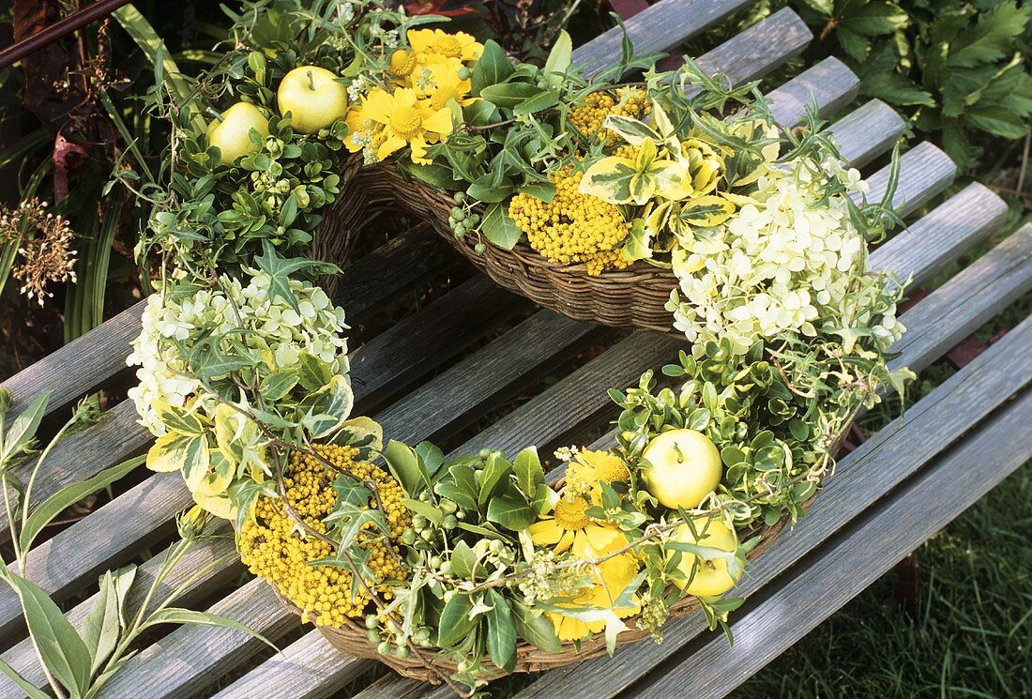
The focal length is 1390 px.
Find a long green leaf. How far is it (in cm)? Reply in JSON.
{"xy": [203, 620], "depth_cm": 100.8}
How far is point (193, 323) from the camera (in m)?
0.937
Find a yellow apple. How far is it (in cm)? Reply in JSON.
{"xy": [681, 468], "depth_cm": 91.4}
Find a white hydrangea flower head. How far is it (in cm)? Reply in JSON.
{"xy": [776, 265], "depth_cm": 94.3}
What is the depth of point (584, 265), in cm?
99.1
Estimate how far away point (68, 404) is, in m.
1.112
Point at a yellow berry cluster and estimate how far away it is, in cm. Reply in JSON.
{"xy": [299, 547], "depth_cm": 90.4}
